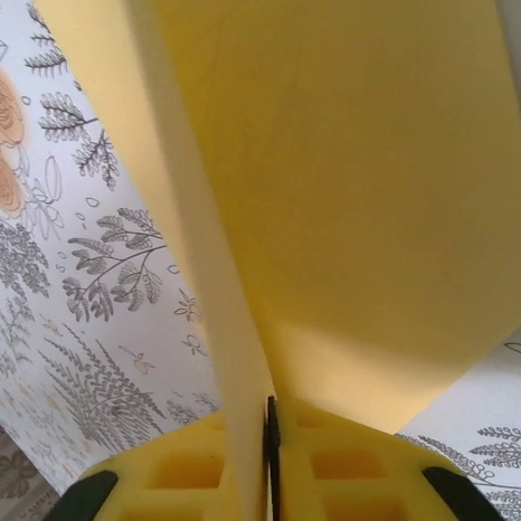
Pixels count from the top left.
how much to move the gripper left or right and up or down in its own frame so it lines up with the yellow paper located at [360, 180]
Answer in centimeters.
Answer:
1.7 cm to the right, then 5.0 cm up.
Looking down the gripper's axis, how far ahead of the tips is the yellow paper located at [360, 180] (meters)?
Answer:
0.009 m.
